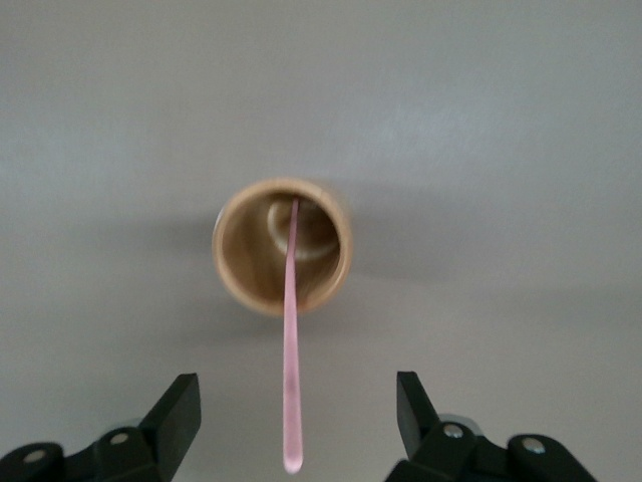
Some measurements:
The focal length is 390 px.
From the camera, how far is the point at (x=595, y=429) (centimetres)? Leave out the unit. 35.7
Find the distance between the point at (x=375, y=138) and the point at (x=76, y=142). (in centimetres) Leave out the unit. 26.7
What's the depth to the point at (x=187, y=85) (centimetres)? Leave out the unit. 33.0
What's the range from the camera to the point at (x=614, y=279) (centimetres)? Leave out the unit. 33.2
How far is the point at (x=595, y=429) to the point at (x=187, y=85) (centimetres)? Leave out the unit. 48.1
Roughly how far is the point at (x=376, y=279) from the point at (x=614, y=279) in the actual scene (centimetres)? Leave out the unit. 20.4
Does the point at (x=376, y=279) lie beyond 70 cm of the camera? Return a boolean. False
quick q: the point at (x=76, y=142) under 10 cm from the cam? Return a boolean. False
